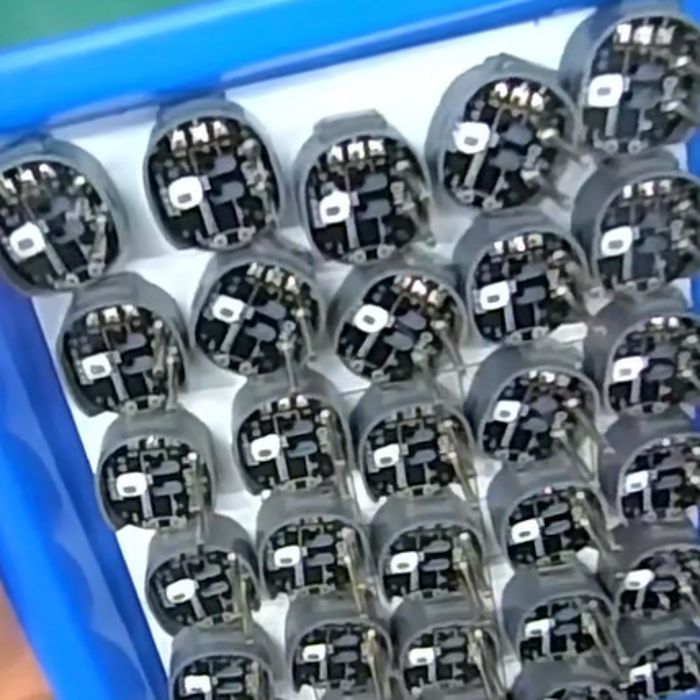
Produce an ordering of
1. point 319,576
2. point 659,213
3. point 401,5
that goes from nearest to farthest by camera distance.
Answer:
1. point 401,5
2. point 659,213
3. point 319,576

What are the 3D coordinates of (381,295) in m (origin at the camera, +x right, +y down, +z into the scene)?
(0.006, -0.011, 0.198)

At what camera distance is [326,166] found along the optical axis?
0.611ft

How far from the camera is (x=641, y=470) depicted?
224mm

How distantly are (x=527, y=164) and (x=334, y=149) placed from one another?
38 millimetres

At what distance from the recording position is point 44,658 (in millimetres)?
207

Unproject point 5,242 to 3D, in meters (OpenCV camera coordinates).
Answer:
(-0.066, -0.020, 0.182)

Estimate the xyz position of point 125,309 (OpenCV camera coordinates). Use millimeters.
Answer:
(-45, -8, 192)

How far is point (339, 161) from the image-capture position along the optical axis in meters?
0.19

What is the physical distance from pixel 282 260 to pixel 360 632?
0.10m

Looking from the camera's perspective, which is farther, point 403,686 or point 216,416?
point 403,686

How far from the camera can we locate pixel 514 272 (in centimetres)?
20.0

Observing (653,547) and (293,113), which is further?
(653,547)

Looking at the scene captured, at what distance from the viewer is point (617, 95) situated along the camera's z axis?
187 millimetres

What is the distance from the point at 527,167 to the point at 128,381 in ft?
0.30

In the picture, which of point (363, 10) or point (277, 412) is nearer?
point (363, 10)

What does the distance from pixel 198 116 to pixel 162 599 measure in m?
0.11

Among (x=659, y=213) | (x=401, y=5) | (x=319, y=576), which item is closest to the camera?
(x=401, y=5)

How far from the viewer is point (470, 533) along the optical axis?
223 millimetres

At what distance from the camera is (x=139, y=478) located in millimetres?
207

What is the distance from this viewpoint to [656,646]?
24.7cm

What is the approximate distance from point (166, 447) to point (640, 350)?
105 millimetres

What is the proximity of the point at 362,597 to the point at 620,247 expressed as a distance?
10.0cm
